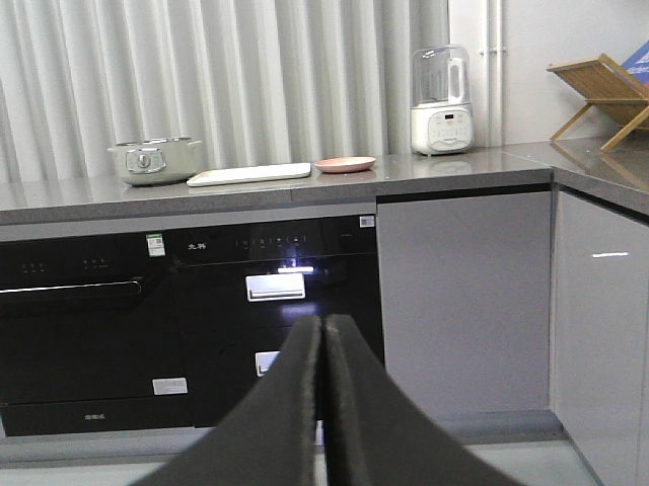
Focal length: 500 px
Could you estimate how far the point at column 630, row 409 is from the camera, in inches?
Estimated at 41.2 in.

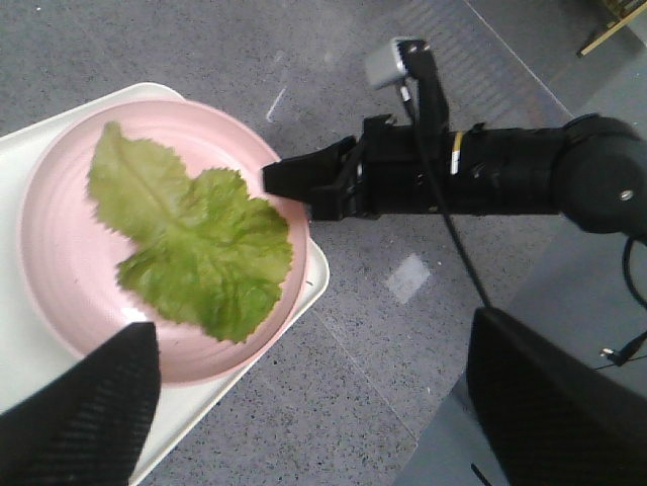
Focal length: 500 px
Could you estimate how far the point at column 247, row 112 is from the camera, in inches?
Estimated at 21.2 in.

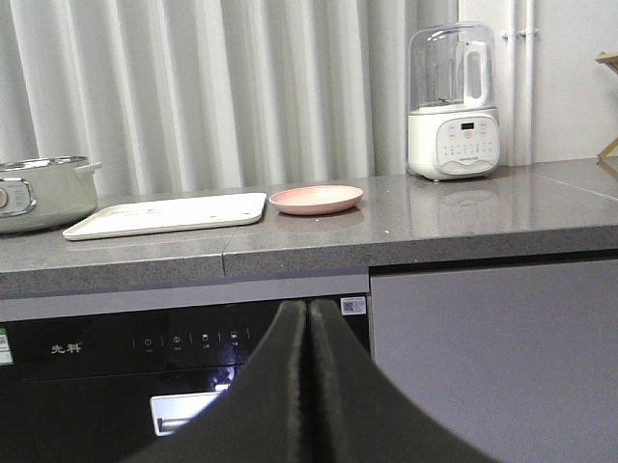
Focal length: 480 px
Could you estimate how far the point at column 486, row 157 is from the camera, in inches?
Estimated at 44.7 in.

